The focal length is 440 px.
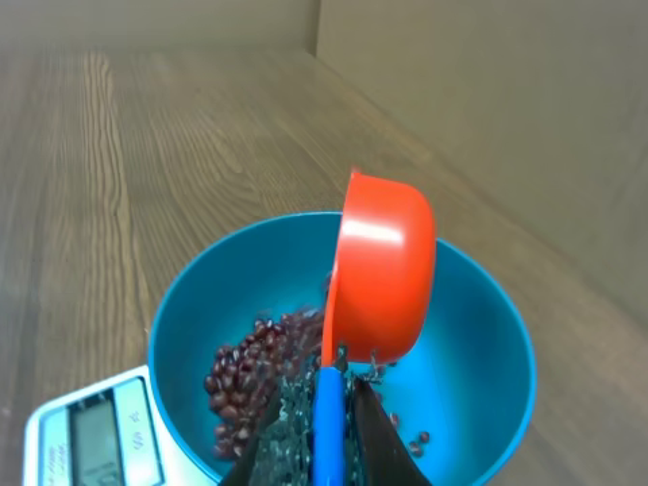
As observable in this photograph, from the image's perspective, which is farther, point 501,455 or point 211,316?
point 211,316

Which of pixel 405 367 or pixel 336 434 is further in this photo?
pixel 405 367

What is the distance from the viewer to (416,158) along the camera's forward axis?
56.2cm

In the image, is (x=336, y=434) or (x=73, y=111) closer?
(x=336, y=434)

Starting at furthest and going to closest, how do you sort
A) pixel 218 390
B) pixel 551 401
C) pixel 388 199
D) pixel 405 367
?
pixel 551 401 > pixel 405 367 > pixel 218 390 > pixel 388 199

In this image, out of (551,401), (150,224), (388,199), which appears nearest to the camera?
(388,199)

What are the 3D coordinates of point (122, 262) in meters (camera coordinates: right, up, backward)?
(-0.166, -0.016, -0.367)

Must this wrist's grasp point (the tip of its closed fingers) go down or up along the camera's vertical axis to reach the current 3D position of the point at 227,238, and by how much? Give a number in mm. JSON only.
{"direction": "up", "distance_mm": 37}

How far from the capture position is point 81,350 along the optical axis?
0.972 feet

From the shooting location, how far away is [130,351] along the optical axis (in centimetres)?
29.9

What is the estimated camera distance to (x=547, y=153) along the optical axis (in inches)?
16.40

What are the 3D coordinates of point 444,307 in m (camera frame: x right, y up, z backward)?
(0.068, -0.036, -0.246)

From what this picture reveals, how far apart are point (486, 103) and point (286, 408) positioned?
479mm

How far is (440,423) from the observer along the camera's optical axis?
0.22 m

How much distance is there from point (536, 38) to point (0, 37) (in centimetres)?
80.8

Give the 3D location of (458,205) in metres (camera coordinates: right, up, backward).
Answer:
(0.149, 0.041, -0.480)

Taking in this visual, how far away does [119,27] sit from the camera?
77.4cm

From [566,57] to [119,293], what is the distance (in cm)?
42.6

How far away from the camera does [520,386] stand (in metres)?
0.18

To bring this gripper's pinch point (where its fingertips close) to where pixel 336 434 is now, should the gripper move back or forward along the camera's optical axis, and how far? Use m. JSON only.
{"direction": "back", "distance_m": 0.025}

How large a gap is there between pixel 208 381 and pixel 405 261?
14.2cm

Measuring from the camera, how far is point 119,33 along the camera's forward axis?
0.78 metres

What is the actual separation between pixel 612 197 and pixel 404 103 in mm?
330

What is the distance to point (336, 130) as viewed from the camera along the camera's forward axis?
0.61 metres

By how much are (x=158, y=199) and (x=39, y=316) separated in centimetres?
16.2

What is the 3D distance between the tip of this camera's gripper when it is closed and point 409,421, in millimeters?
149

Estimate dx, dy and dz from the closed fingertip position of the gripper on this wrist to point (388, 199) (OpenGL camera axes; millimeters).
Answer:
(16, 48, -39)
